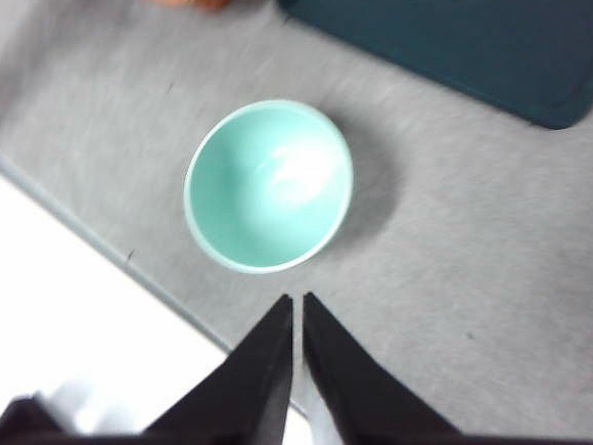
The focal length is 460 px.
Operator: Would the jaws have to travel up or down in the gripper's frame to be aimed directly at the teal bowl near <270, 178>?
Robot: down
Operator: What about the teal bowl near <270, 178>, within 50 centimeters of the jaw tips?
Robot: yes
